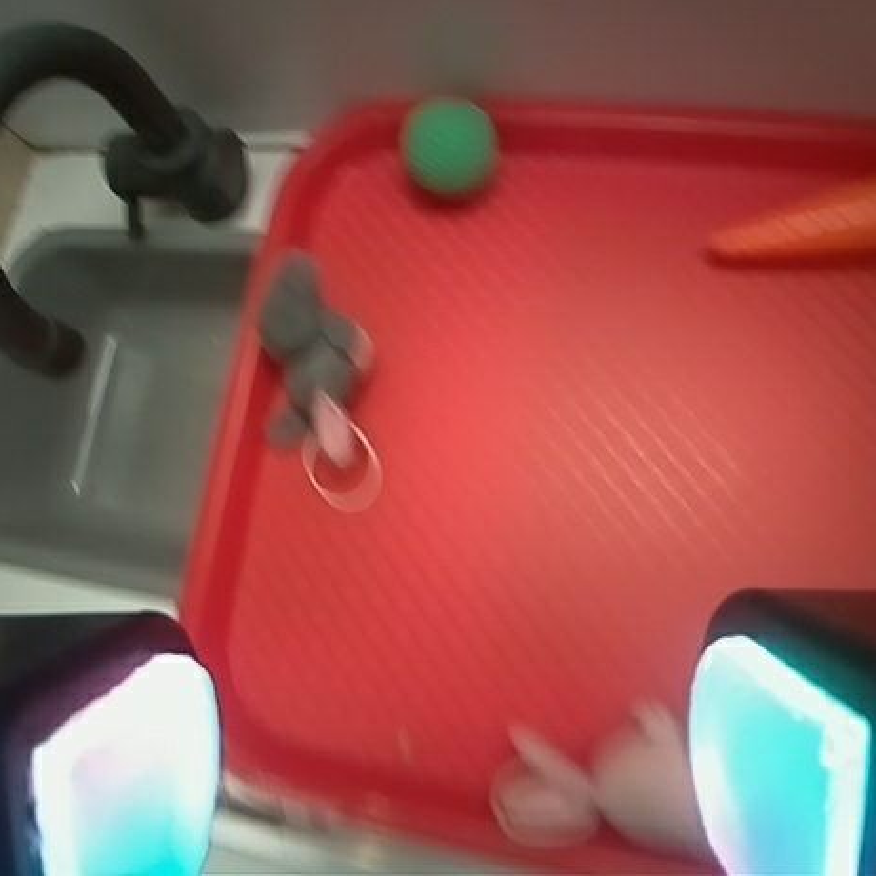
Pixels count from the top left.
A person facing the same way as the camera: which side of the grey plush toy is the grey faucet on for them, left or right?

left

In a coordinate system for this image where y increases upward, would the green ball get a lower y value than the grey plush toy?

no

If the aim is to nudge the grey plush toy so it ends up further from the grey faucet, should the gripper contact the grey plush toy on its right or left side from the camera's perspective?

left

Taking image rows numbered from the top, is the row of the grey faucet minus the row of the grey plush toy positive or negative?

negative

